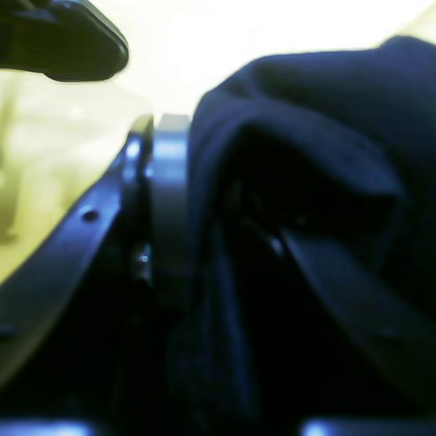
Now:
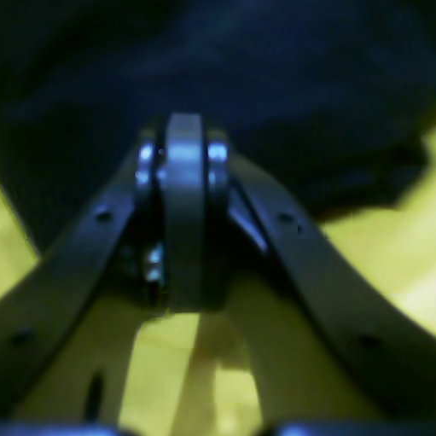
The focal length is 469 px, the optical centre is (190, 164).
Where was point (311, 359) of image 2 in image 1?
on the gripper
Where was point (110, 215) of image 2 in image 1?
on the gripper
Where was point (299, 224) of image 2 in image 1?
on the gripper
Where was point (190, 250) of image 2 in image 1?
on the gripper
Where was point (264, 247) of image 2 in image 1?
on the gripper
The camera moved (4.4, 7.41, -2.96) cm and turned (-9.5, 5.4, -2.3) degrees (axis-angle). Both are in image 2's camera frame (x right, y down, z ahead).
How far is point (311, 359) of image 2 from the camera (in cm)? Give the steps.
Match in image 1: it moves with the camera, so can't triangulate
Depth ≈ 6.2 cm
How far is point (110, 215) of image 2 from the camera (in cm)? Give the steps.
Match in image 1: it moves with the camera, so can't triangulate
Depth ≈ 8.4 cm
